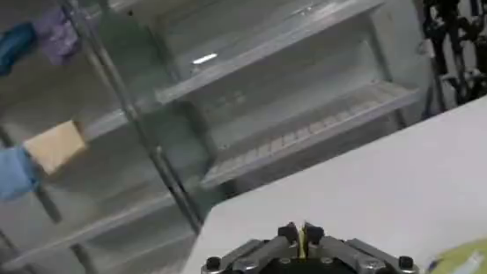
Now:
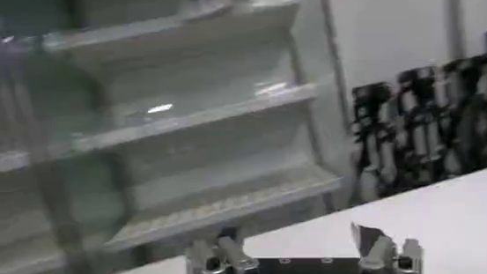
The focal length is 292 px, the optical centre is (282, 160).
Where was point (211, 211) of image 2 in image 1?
[288, 142]
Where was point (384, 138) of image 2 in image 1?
[464, 38]
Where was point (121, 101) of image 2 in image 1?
[183, 51]
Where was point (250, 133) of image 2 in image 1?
[310, 60]
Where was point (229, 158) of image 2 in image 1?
[293, 89]
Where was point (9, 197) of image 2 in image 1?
[116, 154]
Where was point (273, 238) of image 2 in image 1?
[363, 153]
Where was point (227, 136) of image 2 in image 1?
[288, 67]
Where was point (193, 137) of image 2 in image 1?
[255, 74]
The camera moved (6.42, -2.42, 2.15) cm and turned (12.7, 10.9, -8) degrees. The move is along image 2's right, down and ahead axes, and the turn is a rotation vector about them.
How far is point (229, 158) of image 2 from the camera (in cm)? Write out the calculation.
In image 1: (293, 89)
Lens distortion: small
With the camera's turn undone = (293, 89) rotated by (-12.7, -10.9, 8) degrees = (243, 153)
Shift in x = 243 - 229 = 14 px
Pixels from centre = 243 - 282 = -39 px
Depth = (focal length * move right - pixels from centre * move ahead) / shift = (292 * 6.42 - (-39) * 2.15) / 14 = (1874.64 - (-83.85)) / 14 = 1958.49 / 14 = 139.9 cm
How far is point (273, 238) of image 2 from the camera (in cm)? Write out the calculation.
In image 1: (363, 153)
Lens distortion: small
With the camera's turn undone = (363, 153) rotated by (-12.7, -10.9, 8) degrees = (302, 225)
Shift in x = 302 - 273 = 29 px
Pixels from centre = 302 - 282 = 20 px
Depth = (focal length * move right - pixels from centre * move ahead) / shift = (292 * 6.42 - 20 * 2.15) / 29 = (1874.64 - 43) / 29 = 1831.64 / 29 = 63.2 cm
